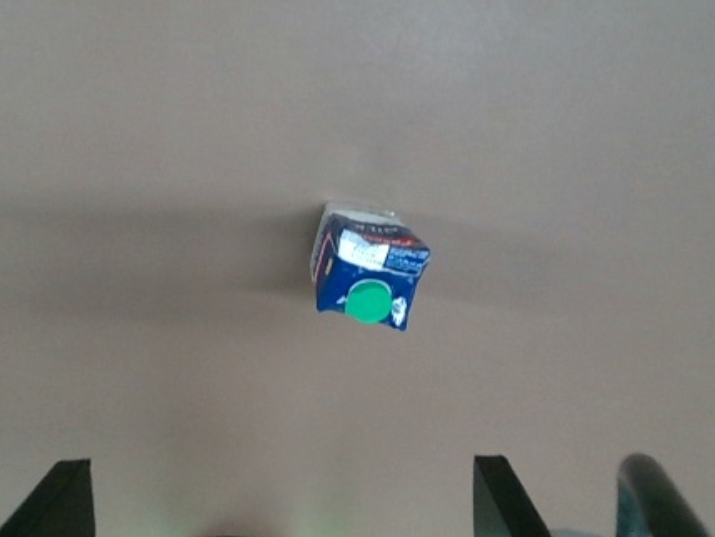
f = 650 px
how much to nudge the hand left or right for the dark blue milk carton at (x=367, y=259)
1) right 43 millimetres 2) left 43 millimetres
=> 1)
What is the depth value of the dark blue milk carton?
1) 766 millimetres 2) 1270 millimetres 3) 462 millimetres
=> 3)
